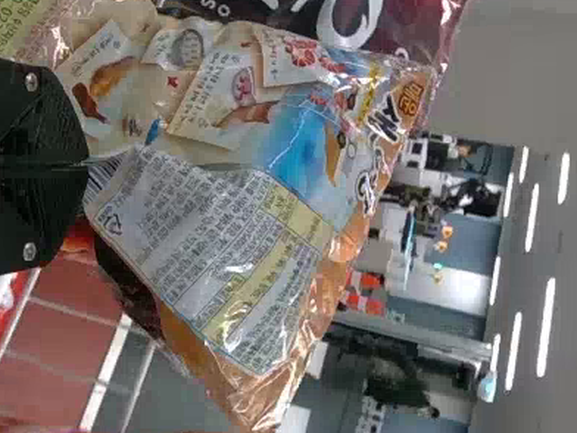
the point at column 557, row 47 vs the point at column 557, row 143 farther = point at column 557, row 143
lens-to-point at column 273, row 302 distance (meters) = 0.160
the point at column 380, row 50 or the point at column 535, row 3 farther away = point at column 535, row 3
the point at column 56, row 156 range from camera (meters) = 0.146
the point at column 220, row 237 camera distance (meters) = 0.152
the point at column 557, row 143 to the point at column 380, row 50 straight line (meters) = 1.891
